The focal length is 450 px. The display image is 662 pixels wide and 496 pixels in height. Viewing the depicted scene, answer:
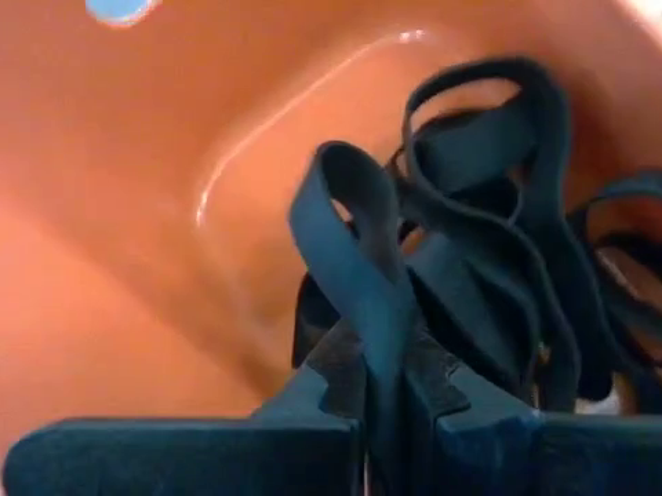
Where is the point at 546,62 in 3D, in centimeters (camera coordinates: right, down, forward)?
(7.1, -6.1, 14.6)

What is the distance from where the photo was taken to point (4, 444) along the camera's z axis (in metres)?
0.10

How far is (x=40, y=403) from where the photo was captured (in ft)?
0.36

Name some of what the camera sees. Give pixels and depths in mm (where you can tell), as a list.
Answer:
- black rubber band (349, 234)
- doubled stretch (382, 350): 81 mm

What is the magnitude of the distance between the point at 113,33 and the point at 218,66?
0.04 metres

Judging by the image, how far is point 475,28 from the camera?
175 mm

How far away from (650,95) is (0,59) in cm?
18.2

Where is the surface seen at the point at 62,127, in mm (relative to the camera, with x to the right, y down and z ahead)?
(-91, -41, 151)

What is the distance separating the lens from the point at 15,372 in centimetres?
11.0

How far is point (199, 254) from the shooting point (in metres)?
0.21

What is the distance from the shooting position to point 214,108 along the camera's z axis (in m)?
0.20

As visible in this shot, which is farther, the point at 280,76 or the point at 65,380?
the point at 280,76

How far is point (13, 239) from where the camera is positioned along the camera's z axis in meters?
0.13

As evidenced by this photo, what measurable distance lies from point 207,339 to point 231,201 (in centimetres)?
6.9

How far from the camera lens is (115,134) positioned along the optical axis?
0.551 feet

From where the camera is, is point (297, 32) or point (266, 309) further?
point (266, 309)

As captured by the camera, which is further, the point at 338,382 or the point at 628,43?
the point at 628,43

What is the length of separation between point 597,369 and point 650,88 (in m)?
0.09
